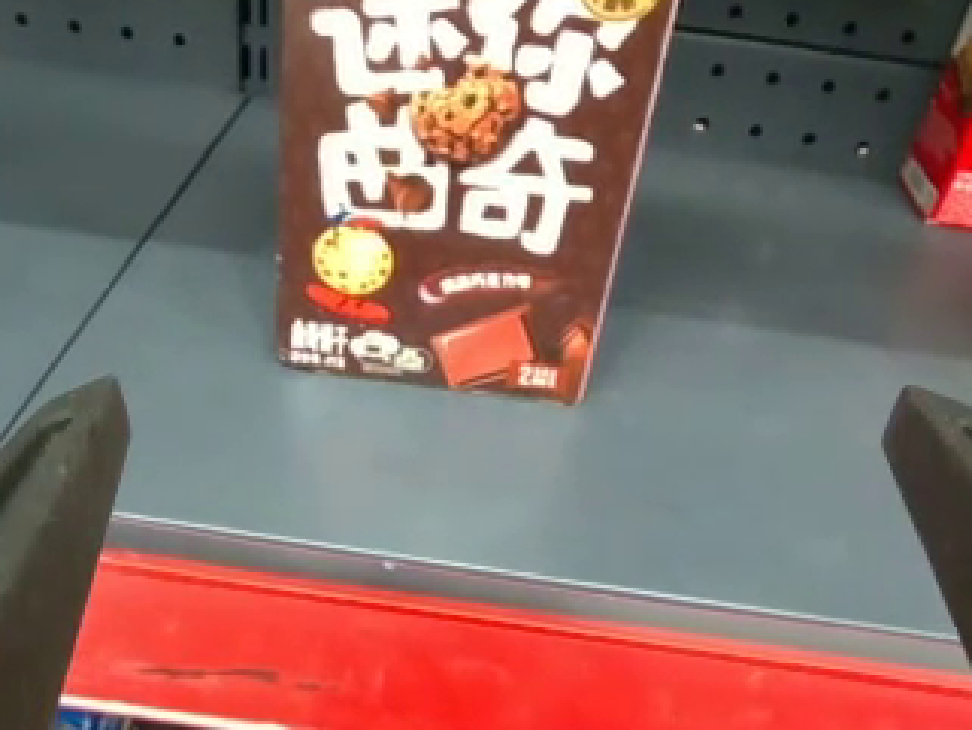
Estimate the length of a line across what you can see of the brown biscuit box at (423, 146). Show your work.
Real size ~ 9.0 cm
Edge pixels: (282, 143), (639, 151)
Size in the image = sqrt((639 - 282)**2 + (151 - 143)**2) = 357 px
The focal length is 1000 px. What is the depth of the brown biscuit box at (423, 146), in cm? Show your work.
Depth = focal length * real size / size in the image = 1000 * 9.0 / 357 = 25.2 cm
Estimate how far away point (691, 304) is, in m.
0.348
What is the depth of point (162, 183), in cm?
38.1
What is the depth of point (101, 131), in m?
0.413
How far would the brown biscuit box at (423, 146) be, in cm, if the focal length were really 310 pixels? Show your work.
Depth = focal length * real size / size in the image = 310 * 9.0 / 357 = 7.8 cm
